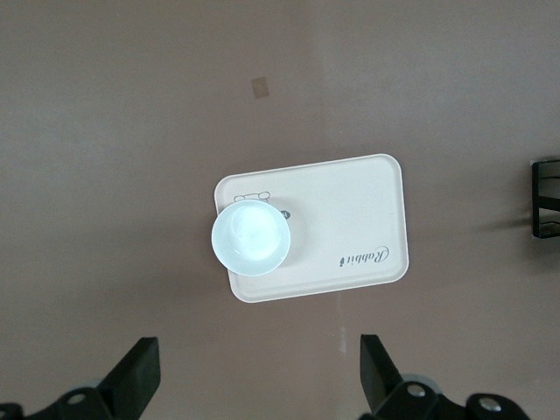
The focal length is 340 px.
Can you measure the surface at <245, 36> to the surface at <413, 152>? A rough figure will do.
Answer:
Approximately 323 mm
Can you measure the surface at <116, 316> to the surface at <471, 235>? A rough figure will do.
Answer:
Approximately 632 mm
Can you measure the surface at <454, 68> to the surface at <410, 203>? A rough figure will do.
Answer:
Approximately 223 mm
is the camera less than 290 mm away from the surface at <413, 152>
Reply YES or NO.
Answer:
NO
From this vantage point, how far off is the surface at <410, 203>? A rough figure will do.
Answer:
Approximately 569 mm
What's the distance from my viewpoint to the surface at <454, 68>? A rough figure will do.
Answer:
Approximately 532 mm
